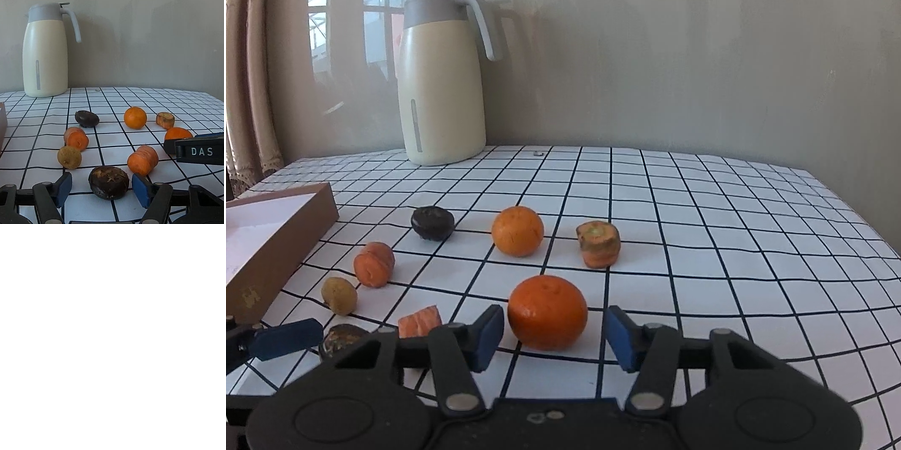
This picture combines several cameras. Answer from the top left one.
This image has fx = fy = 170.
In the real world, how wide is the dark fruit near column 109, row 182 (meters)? 0.038 meters wide.
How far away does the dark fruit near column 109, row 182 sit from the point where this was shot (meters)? It's 0.141 meters away.
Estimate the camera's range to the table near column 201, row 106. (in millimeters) The depth is 426 millimeters.
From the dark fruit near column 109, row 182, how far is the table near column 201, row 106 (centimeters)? About 42.7 centimeters apart.
